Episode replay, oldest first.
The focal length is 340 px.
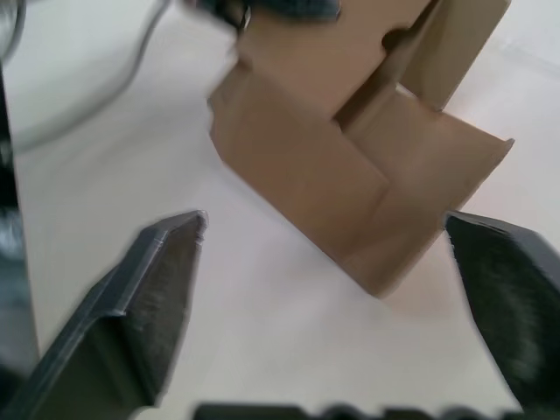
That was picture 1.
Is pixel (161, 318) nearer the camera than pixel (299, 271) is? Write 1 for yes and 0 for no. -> 1
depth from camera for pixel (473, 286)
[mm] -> approx. 85 mm
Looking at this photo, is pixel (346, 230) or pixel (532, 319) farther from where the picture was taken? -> pixel (346, 230)
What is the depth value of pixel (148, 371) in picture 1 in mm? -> approx. 65 mm
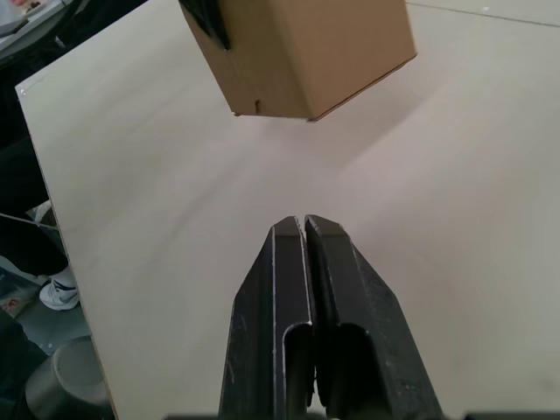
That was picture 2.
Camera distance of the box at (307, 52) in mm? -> approx. 136 mm
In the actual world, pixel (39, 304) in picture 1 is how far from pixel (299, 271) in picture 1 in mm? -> approx. 158 mm
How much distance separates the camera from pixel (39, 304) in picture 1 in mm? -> approx. 203 mm
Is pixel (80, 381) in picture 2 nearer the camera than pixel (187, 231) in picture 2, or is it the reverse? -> pixel (187, 231) in picture 2
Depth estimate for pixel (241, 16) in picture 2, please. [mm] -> approx. 148 mm
